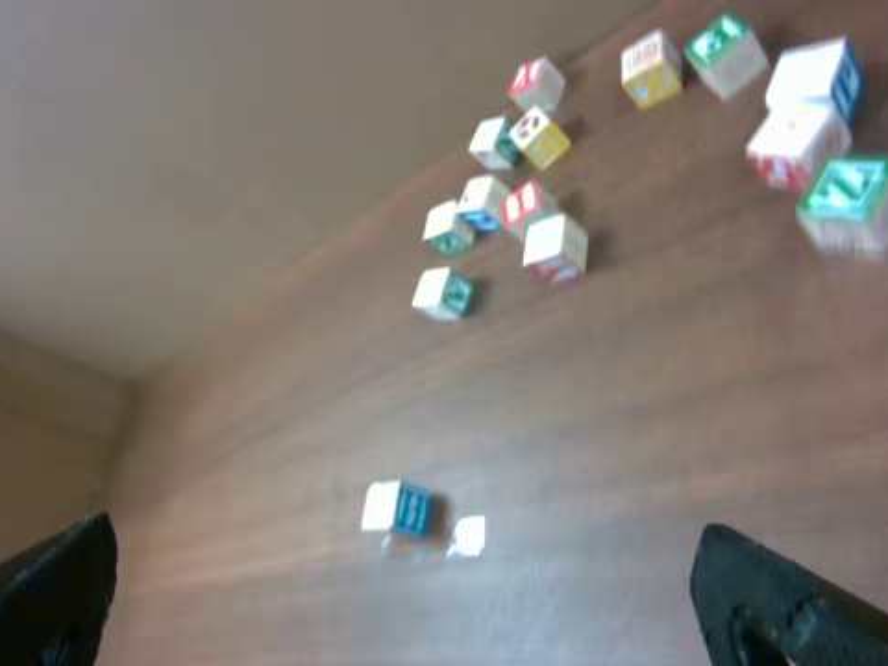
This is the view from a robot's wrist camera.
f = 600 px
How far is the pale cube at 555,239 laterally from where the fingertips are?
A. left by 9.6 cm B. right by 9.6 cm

B. right by 9.6 cm

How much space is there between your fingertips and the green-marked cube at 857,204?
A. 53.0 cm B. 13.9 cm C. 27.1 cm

C. 27.1 cm

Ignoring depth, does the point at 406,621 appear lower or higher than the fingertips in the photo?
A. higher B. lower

B. lower

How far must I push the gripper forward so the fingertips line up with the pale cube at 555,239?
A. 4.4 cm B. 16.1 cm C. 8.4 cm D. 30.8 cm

D. 30.8 cm

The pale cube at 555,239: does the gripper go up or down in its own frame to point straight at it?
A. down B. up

A. down

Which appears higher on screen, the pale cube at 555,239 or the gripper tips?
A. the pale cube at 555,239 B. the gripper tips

A. the pale cube at 555,239

